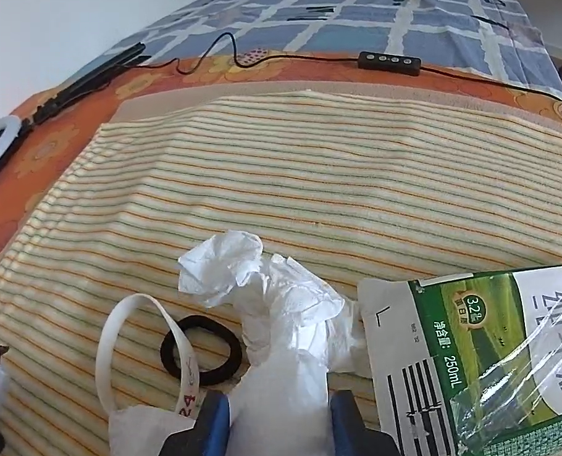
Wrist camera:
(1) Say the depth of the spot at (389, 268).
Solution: about 19.0 cm
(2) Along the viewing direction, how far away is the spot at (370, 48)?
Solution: about 49.7 cm
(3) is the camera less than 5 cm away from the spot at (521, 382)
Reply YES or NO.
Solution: NO
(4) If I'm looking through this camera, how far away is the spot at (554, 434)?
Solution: about 10.0 cm
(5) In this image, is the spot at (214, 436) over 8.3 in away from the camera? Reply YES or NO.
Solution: NO
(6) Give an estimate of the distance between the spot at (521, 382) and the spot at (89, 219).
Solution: about 29.6 cm
